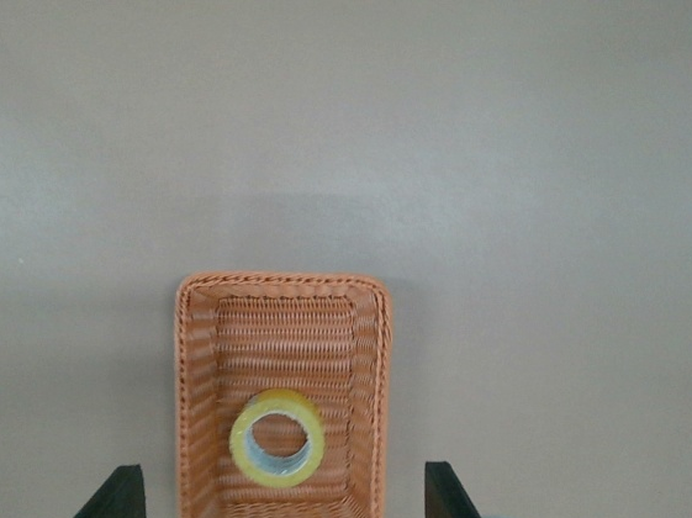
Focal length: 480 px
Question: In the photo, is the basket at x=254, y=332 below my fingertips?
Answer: No.

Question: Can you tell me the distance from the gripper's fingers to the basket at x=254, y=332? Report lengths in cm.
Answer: Distance from the fingertips to the basket: 44.4 centimeters.

